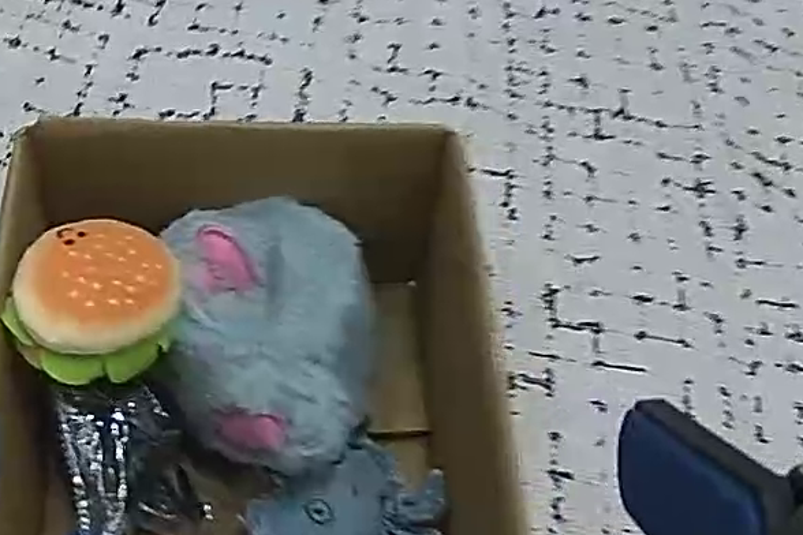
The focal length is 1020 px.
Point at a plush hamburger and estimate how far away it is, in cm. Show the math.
Location: (94, 298)
Edge pixels: (12, 276), (170, 329)
Apparent size = sqrt((170 - 12)**2 + (329 - 276)**2) = 167 px
Real size ~ 5.1 cm
Distance from the camera = focal length * real size / apparent size = 1020 * 5.1 / 167 = 31.1 cm
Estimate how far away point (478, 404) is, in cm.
31.2
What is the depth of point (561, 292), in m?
0.45
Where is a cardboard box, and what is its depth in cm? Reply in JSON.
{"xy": [475, 298], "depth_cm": 32.0}
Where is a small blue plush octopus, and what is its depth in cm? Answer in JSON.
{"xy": [347, 520], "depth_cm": 33.0}
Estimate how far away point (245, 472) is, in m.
0.35
